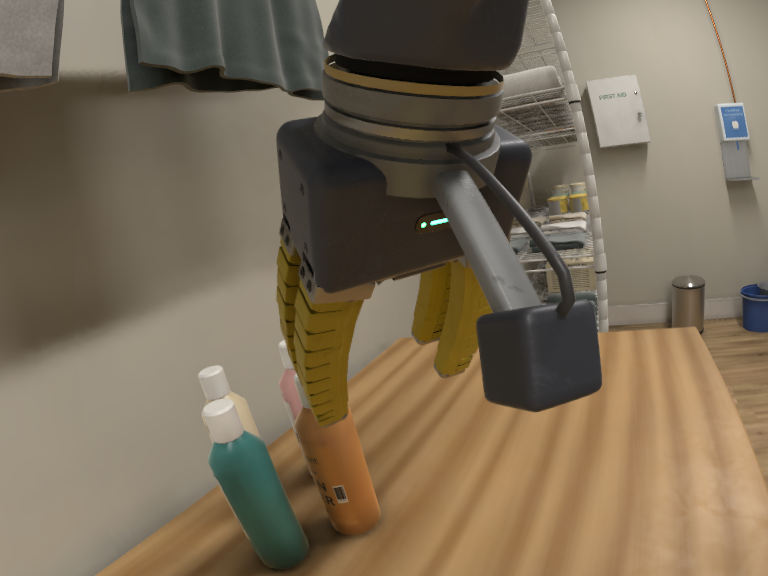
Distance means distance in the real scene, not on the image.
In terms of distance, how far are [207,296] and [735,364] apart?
2.556 meters

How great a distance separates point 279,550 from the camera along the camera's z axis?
10.97 inches

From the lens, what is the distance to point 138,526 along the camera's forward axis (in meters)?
0.348

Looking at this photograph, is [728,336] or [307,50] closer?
[307,50]

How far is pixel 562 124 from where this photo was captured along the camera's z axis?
1.413 metres

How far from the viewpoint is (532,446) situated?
1.295 ft

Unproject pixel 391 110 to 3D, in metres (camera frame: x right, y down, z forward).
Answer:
(0.002, -0.051, 0.105)

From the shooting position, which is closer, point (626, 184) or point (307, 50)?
point (307, 50)

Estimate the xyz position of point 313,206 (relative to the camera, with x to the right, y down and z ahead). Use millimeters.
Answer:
(-21, -25, 116)

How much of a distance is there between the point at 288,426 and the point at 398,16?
1.974 feet

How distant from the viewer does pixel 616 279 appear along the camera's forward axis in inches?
99.62

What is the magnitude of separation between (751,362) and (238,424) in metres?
2.596

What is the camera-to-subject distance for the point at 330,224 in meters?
0.120

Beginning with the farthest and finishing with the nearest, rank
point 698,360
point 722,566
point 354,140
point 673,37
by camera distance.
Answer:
point 673,37 → point 698,360 → point 722,566 → point 354,140

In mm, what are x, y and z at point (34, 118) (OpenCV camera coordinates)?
(-374, -181, 276)

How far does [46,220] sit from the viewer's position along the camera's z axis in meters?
0.300

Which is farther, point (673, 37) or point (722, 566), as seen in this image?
point (673, 37)

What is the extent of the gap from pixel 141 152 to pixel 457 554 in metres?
0.544

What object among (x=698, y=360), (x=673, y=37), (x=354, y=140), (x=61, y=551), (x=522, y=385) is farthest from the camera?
(x=673, y=37)

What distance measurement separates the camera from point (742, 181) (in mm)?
1849

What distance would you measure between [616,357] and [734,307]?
268.9 centimetres

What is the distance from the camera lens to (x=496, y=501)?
0.328 metres

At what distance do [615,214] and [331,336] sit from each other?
284.1cm
